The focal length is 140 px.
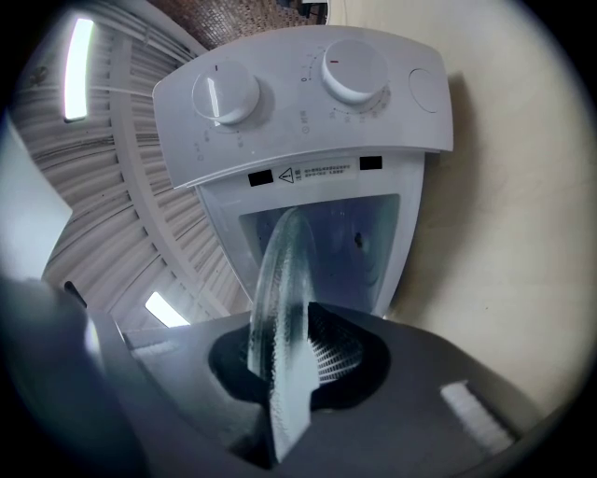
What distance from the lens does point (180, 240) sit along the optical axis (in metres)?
1.77

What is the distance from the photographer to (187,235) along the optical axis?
191.3cm

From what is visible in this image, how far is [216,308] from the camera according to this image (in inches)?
77.09

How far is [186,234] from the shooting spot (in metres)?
1.90

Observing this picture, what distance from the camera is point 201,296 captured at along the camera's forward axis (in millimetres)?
1785

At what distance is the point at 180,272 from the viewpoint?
1.53 meters

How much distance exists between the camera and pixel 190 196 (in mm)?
2039

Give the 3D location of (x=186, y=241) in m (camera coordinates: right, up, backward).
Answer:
(-1.879, -0.097, -1.879)

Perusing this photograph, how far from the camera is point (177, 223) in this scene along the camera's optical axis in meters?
1.74

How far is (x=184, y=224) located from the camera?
6.152 ft
